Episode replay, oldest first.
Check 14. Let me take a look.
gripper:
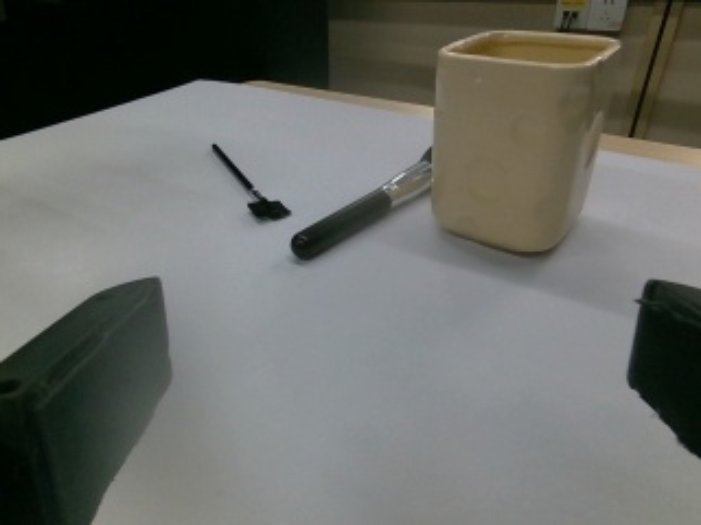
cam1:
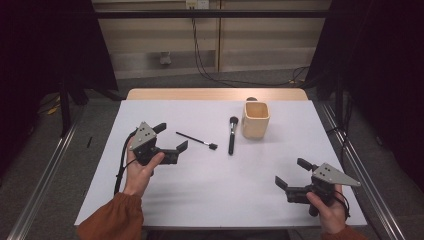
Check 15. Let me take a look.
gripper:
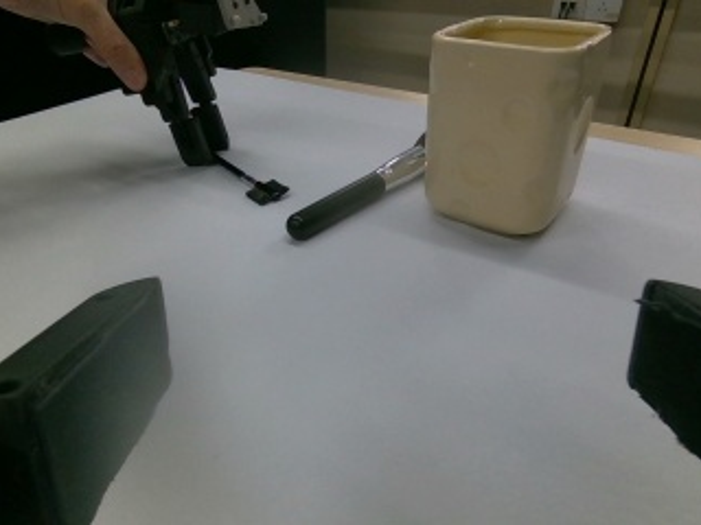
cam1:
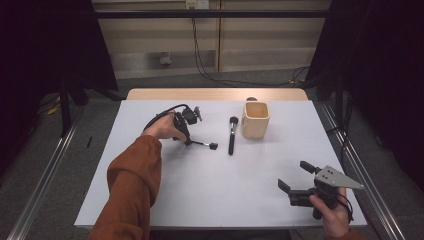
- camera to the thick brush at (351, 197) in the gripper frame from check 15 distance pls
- Seen from the camera, the thick brush at (351, 197) in the gripper frame from check 15 lies at a depth of 313 mm.
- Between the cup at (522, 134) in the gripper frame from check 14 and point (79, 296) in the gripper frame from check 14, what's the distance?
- From the cup at (522, 134) in the gripper frame from check 14 to point (79, 296) in the gripper frame from check 14 it is 258 mm.
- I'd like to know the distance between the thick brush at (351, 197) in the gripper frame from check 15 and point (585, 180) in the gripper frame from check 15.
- Measured point to point, the thick brush at (351, 197) in the gripper frame from check 15 and point (585, 180) in the gripper frame from check 15 are 175 mm apart.
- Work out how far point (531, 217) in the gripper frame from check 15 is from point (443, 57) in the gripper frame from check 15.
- The direct distance between point (531, 217) in the gripper frame from check 15 and point (443, 57) in the gripper frame from check 15 works out to 101 mm.
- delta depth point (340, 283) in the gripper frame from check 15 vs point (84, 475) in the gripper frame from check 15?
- The depth offset of point (340, 283) in the gripper frame from check 15 relative to point (84, 475) in the gripper frame from check 15 is 196 mm.
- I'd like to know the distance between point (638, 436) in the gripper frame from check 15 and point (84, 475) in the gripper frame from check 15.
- A straight line from point (638, 436) in the gripper frame from check 15 to point (84, 475) in the gripper frame from check 15 would be 186 mm long.
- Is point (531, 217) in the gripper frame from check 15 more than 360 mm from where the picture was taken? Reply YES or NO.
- NO
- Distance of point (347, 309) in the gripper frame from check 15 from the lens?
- Measured from the camera, point (347, 309) in the gripper frame from check 15 is 243 mm away.
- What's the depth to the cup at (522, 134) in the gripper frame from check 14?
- The distance between the lens and the cup at (522, 134) in the gripper frame from check 14 is 237 mm.
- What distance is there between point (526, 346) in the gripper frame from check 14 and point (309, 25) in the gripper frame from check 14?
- The real-world distance between point (526, 346) in the gripper frame from check 14 and point (309, 25) in the gripper frame from check 14 is approximately 1322 mm.
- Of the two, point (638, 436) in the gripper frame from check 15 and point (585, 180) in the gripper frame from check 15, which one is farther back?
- Between point (638, 436) in the gripper frame from check 15 and point (585, 180) in the gripper frame from check 15, the more distant from the lens is point (585, 180) in the gripper frame from check 15.
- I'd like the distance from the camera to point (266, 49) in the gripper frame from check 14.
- The camera is separated from point (266, 49) in the gripper frame from check 14 by 1209 mm.
